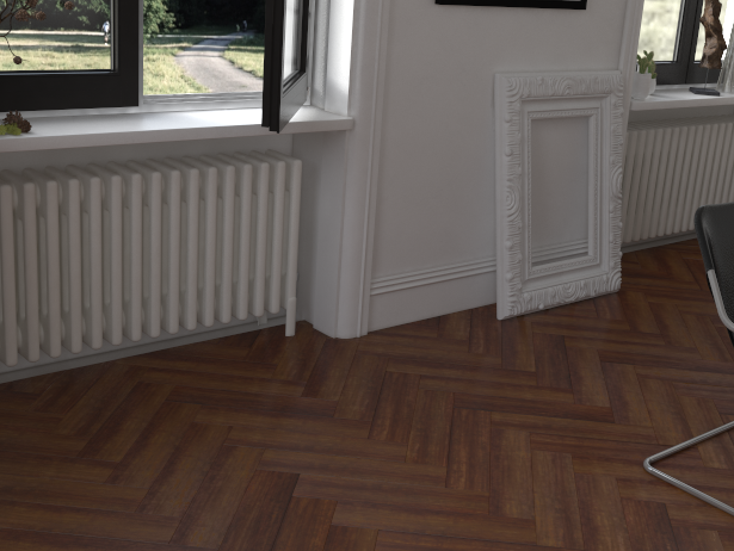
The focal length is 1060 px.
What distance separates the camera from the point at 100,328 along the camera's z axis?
3.77 m

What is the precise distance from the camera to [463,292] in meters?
4.69

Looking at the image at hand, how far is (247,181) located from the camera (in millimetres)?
3973

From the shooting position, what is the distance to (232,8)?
738 cm

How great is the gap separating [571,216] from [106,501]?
2.77m

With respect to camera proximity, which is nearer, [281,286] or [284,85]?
[284,85]

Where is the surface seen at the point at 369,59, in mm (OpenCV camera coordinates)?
(10, -814, 3977)

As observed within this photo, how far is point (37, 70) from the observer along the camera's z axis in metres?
3.55

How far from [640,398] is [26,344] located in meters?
2.18

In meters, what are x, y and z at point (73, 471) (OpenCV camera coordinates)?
(-0.85, 0.57, 3.19)

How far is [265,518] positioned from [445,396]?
1.04 meters

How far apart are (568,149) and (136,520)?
2777 mm

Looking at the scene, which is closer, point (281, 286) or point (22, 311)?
point (22, 311)

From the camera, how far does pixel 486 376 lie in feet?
13.2

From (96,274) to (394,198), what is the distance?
1226 millimetres

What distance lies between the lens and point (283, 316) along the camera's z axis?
458cm

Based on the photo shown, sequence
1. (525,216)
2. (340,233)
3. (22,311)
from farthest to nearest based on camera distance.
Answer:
(525,216) > (340,233) > (22,311)

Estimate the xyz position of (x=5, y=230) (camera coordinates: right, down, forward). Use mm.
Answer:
(-1141, -143, 3462)

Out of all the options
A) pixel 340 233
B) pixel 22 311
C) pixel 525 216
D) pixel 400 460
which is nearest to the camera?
pixel 400 460

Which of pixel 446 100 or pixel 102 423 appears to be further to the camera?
pixel 446 100

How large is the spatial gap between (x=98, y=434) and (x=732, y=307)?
2018 millimetres

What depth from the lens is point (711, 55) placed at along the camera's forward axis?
18.0 feet

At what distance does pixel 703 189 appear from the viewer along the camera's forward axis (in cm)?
591
